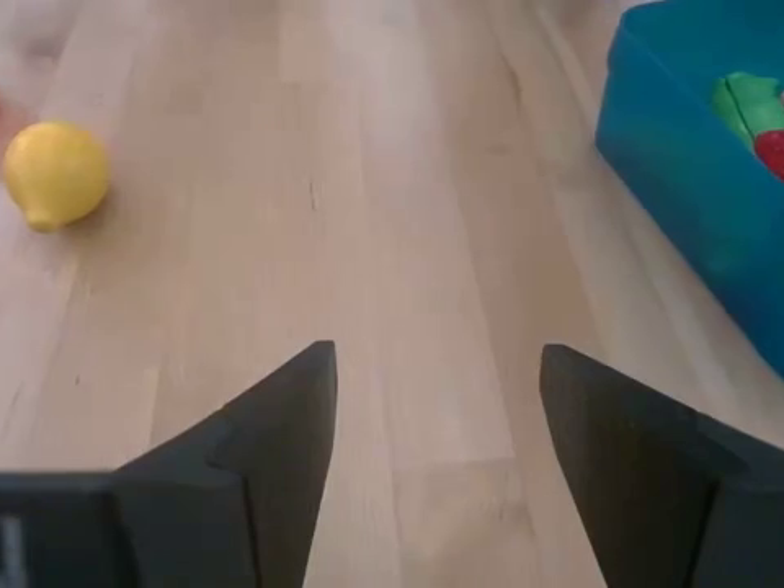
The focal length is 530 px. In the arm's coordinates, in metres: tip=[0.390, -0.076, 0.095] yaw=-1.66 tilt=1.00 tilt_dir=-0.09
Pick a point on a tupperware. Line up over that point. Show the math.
Tupperware: pixel (714, 214)
Where the gripper would land: (413, 513)
Gap right in the picture ≈ 0.130 m
Gap up in the picture ≈ 0.111 m
Picture right, in the arm's axes = (cos(yaw), sin(yaw)) = (cos(-1.66), sin(-1.66)) = (-0.089, -0.996)
Picture up, in the arm's axes = (-sin(yaw), cos(yaw)) = (0.996, -0.089)
Move = gap right × picture right + gap up × picture up = 0.130 × (-0.089, -0.996) + 0.111 × (0.996, -0.089) = (0.099, -0.139) m
New position = tip + move = (0.390, -0.076) + (0.099, -0.139) = (0.489, -0.215) m
Length of the move = √(0.099² + (-0.139)²) = 0.171 m
Lined up already (within 0.02 m)? 0.171 ≥ 0.02, so no
